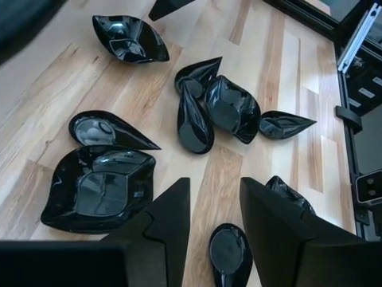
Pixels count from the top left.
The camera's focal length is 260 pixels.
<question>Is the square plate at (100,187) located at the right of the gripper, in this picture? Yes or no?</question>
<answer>no</answer>
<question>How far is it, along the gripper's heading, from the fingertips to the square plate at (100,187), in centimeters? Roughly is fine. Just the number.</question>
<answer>11</answer>
